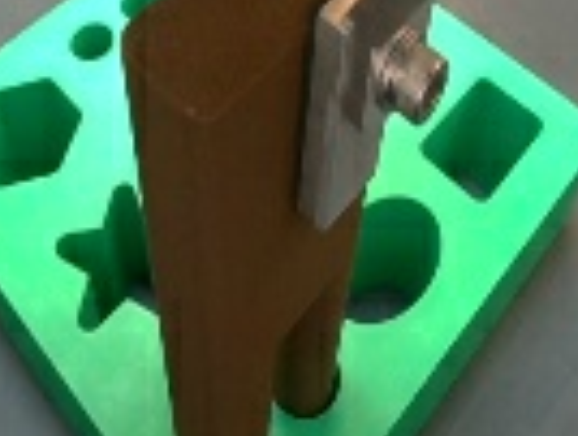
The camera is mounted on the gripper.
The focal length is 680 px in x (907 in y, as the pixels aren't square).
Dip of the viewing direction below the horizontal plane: 49°
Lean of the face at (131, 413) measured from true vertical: 90°
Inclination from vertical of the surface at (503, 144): 0°
